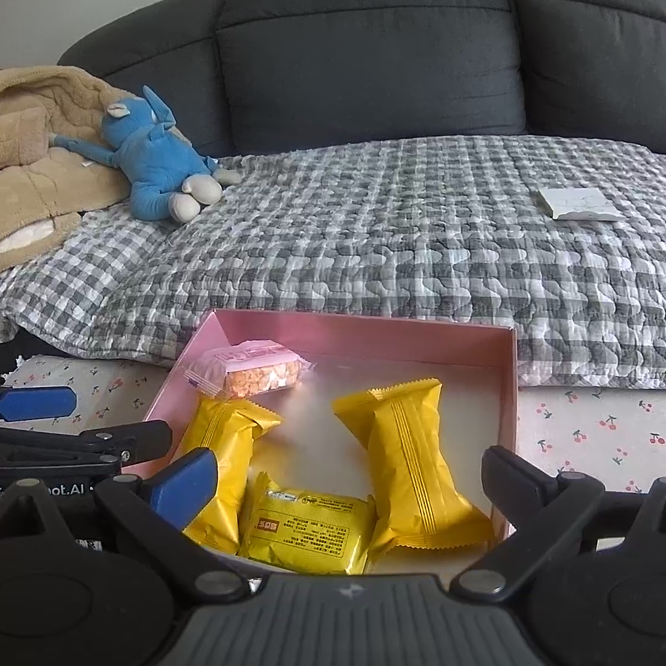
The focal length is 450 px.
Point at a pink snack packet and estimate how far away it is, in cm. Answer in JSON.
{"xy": [249, 375], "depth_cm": 31.0}
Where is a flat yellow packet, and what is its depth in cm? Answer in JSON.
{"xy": [308, 531], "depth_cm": 24.4}
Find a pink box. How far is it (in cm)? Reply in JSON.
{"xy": [511, 395], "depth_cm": 27.0}
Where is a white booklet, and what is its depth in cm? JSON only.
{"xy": [577, 203], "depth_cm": 40.7}
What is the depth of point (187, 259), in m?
0.472
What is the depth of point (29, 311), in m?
0.464
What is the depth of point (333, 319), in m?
0.343
